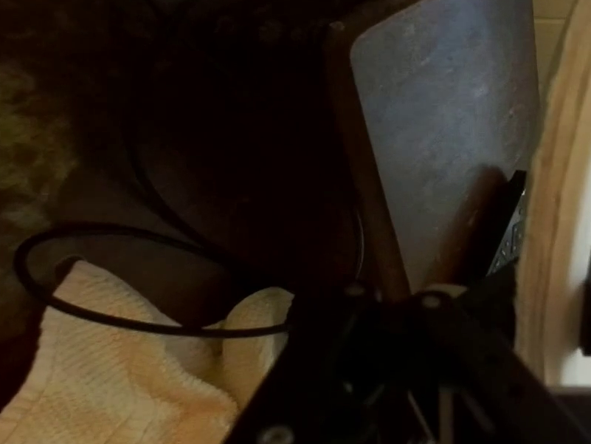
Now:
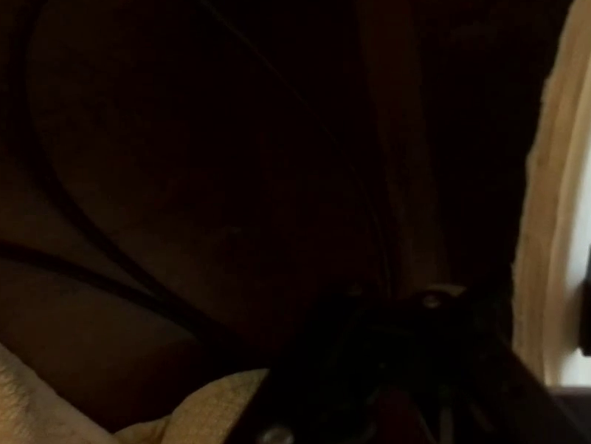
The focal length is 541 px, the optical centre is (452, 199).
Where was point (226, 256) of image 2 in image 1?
[242, 216]
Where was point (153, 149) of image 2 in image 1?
[193, 155]
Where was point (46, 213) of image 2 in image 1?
[140, 204]
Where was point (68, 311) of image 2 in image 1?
[159, 261]
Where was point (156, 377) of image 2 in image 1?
[211, 297]
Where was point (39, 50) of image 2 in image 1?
[126, 107]
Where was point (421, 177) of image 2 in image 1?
[371, 164]
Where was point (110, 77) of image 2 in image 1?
[164, 115]
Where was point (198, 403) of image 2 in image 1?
[243, 308]
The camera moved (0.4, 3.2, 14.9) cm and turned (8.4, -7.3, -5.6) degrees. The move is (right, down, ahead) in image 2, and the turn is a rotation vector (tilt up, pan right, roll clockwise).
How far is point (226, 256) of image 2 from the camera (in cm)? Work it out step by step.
In image 1: (242, 216)
Lens distortion: small
Without the rotation = (242, 216) rotated by (-8.4, 7.3, 5.6) degrees = (311, 277)
Shift in x = 311 - 226 = 85 px
Pixels from centre = 311 - 452 = -141 px
Depth = (focal length * move right - pixels from centre * move ahead) / shift = (541 * 0.4 - (-141) * 14.9) / 85 = (216.4 - (-2100.9)) / 85 = 2317.3 / 85 = 27.3 cm
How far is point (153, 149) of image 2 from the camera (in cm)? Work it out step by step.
In image 1: (193, 155)
Lens distortion: small
Without the rotation = (193, 155) rotated by (-8.4, 7.3, 5.6) degrees = (275, 214)
Shift in x = 275 - 153 = 122 px
Pixels from centre = 275 - 452 = -177 px
Depth = (focal length * move right - pixels from centre * move ahead) / shift = (541 * 0.4 - (-177) * 14.9) / 122 = (216.4 - (-2637.3)) / 122 = 2853.7 / 122 = 23.4 cm
